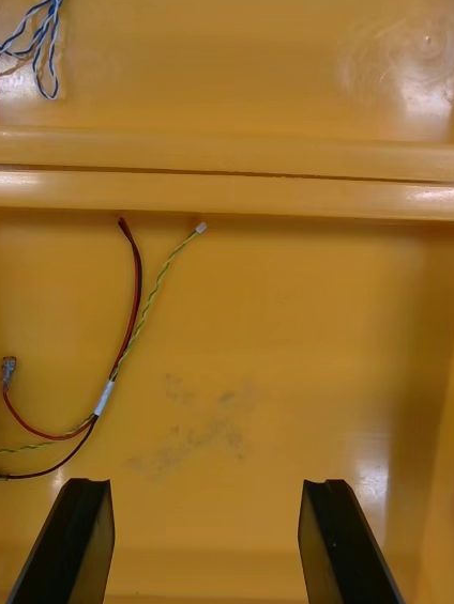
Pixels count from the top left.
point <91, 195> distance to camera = 169 mm
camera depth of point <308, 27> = 215 mm
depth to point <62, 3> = 205 mm
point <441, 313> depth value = 260 mm
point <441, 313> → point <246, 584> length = 225 mm
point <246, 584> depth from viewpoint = 299 mm
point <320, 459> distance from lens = 278 mm
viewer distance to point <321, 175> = 171 mm
